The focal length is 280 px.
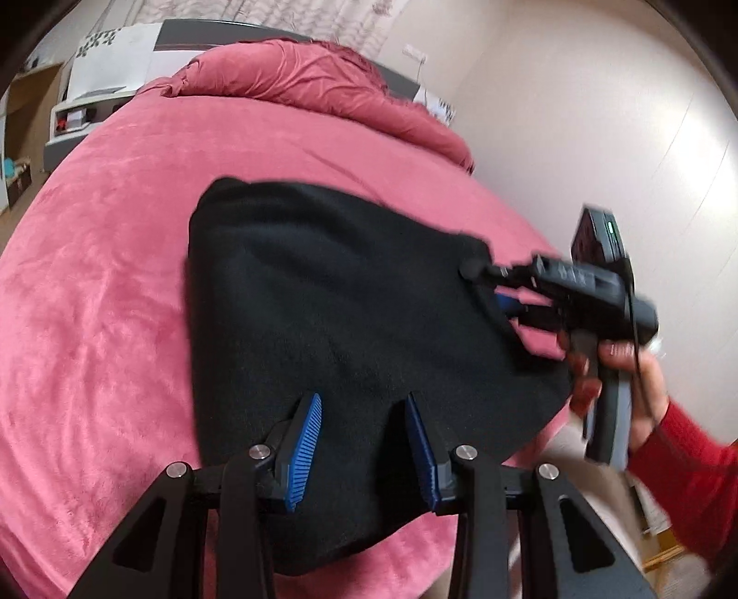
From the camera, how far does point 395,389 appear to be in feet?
0.457

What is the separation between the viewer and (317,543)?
0.088 metres

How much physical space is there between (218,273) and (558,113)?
2.298m

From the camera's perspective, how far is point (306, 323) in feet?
0.484

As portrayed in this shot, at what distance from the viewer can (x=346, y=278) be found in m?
0.174

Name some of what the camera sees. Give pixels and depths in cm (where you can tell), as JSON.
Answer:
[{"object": "pink bed", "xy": [92, 300]}, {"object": "white wall", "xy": [577, 138], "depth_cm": 119.3}, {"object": "rumpled pink duvet", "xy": [314, 88], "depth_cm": 81.0}]

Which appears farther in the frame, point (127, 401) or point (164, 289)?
point (164, 289)

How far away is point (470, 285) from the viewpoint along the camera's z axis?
0.223 meters

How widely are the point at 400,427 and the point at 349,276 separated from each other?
0.095m

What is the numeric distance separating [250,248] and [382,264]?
88 millimetres

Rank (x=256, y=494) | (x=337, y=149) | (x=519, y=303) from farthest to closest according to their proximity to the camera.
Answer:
(x=337, y=149), (x=519, y=303), (x=256, y=494)

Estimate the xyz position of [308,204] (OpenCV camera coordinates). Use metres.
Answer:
(-0.039, -0.082, 0.185)

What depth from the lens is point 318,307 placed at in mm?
157

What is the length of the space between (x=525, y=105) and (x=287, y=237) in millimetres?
2358

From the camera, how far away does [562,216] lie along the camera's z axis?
4.718ft

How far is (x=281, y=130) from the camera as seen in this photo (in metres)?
0.524

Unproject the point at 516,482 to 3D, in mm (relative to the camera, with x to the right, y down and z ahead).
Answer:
(44, 47, 64)

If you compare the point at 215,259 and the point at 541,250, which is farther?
the point at 541,250
